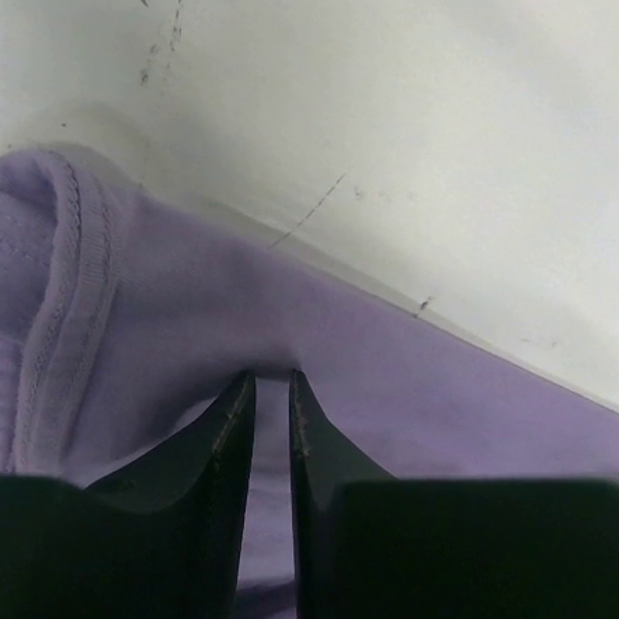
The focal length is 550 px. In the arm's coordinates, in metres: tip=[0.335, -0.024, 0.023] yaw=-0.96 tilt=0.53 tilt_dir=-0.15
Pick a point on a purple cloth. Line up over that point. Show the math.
Purple cloth: at (77, 315)
Where the gripper would land: (263, 371)
Gap right in the image ≈ -0.044 m
Gap up in the image ≈ 0.030 m
Image right, in the arm's axes = (cos(yaw), sin(yaw)) = (cos(-0.96), sin(-0.96)) = (0.574, -0.819)
Image up, in the arm's axes = (-sin(yaw), cos(yaw)) = (0.819, 0.574)
Move = gap right × image right + gap up × image up = -0.044 × (0.574, -0.819) + 0.030 × (0.819, 0.574) = (-0.001, 0.053) m
New position = tip + move = (0.335, -0.024) + (-0.001, 0.053) = (0.334, 0.029) m
Distance to move = √((-0.001)² + 0.053²) = 0.053 m
Lined up before moving (within 0.02 m)? 0.053 ≥ 0.02, so no
